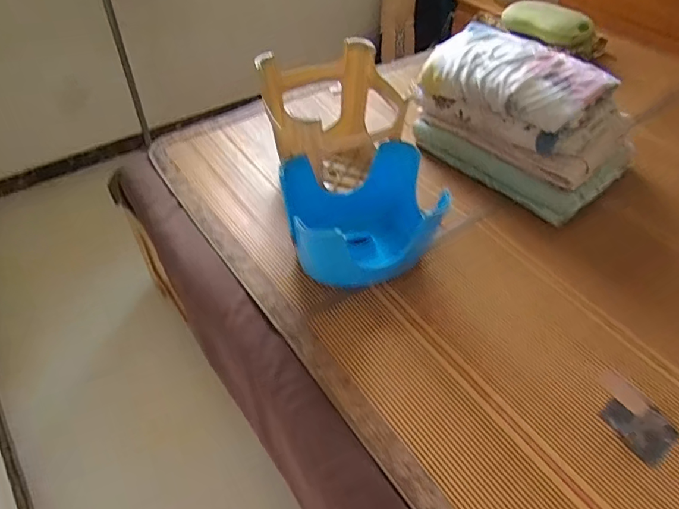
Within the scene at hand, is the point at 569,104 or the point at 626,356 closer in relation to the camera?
the point at 626,356

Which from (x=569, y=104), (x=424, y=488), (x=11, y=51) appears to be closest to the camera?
(x=424, y=488)

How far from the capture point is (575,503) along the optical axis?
2.369 ft

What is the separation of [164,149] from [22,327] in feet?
2.38

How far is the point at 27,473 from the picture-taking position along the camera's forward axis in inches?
45.51

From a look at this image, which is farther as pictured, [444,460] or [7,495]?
[7,495]

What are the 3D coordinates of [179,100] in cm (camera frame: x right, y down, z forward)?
(-70.6, -68.0, 205.1)

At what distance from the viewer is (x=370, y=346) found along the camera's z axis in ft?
2.94

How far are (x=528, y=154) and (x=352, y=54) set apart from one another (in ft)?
1.60

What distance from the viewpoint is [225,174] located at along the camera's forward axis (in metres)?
1.23

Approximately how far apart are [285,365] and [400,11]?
2.06 m

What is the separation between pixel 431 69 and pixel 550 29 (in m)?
0.79

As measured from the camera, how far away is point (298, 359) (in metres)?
0.86

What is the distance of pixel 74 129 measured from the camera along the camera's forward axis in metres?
1.94

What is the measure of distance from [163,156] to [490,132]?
85.5cm

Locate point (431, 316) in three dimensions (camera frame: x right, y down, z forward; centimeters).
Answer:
(18.6, 12.6, 94.5)

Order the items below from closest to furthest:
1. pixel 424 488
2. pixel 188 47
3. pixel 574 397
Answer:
1. pixel 424 488
2. pixel 574 397
3. pixel 188 47

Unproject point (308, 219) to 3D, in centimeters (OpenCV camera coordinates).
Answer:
(-6.6, -7.5, 98.6)

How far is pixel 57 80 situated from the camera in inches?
71.73

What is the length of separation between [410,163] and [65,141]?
5.221ft

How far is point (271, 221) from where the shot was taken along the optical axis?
1.10 metres

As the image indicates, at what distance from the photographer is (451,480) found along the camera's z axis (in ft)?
2.44

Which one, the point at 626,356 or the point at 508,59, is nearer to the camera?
the point at 626,356
